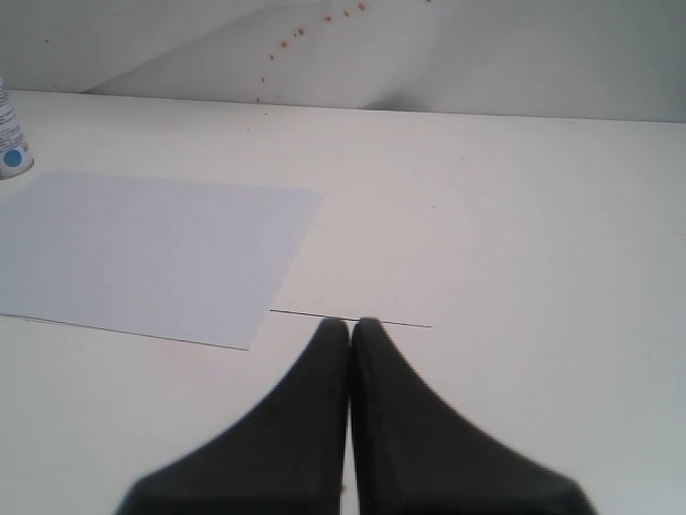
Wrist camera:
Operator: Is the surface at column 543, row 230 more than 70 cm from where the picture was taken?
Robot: No.
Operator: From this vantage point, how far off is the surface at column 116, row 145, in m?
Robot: Depth: 0.617 m.
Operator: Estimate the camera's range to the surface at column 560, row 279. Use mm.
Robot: I'd say 406 mm.
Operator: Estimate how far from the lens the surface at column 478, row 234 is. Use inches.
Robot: Looks like 18.0 in.
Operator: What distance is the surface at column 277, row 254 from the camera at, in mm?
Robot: It's roughly 437 mm from the lens.
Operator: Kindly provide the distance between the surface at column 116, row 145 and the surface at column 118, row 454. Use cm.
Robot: I get 42.0 cm.
